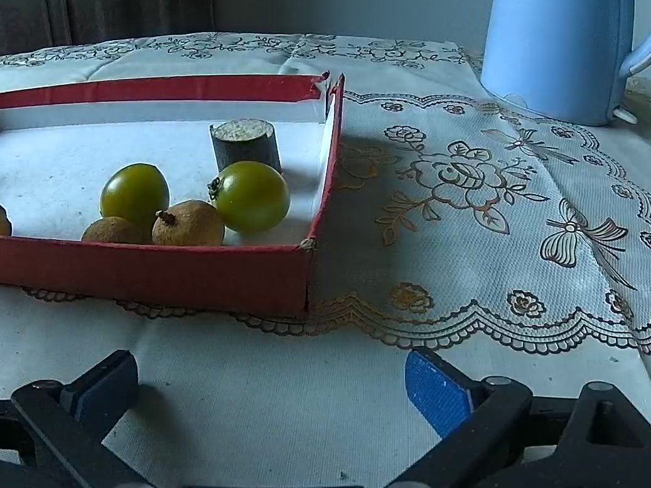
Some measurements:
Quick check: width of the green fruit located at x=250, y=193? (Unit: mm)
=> About 32 millimetres
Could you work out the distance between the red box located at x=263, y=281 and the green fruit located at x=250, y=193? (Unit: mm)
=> About 49 millimetres
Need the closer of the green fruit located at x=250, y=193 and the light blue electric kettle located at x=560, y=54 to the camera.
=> The green fruit
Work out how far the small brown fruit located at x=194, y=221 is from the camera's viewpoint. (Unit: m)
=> About 0.189 metres
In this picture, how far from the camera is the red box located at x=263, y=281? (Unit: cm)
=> About 16.7 centimetres
